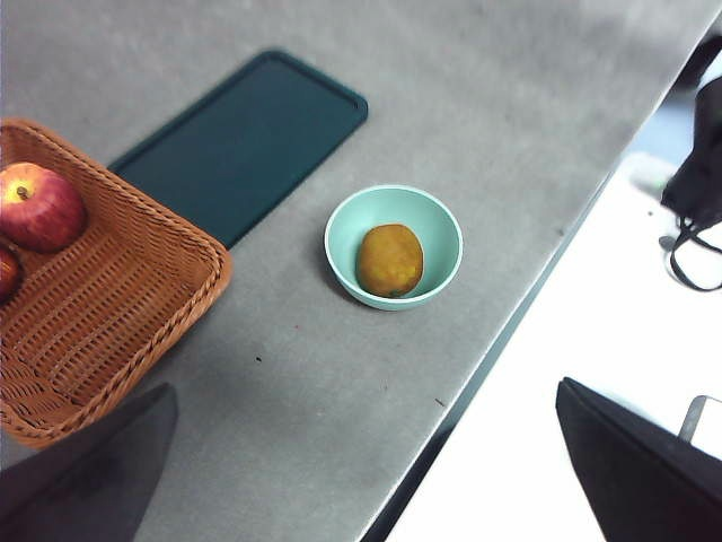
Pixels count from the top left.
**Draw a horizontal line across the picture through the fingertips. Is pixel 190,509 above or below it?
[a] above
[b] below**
[b]

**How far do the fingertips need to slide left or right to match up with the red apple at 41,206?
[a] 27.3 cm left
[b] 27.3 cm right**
[a]

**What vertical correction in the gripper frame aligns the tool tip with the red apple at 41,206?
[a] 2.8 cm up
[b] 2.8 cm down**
[b]

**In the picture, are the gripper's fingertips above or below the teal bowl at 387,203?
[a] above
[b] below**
[b]

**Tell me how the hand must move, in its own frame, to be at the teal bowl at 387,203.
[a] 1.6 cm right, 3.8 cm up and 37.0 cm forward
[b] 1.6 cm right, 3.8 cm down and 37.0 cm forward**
[b]

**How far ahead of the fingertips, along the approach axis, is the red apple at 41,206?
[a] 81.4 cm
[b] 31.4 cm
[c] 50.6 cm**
[b]

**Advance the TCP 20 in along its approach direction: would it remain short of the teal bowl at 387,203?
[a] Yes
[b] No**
[b]

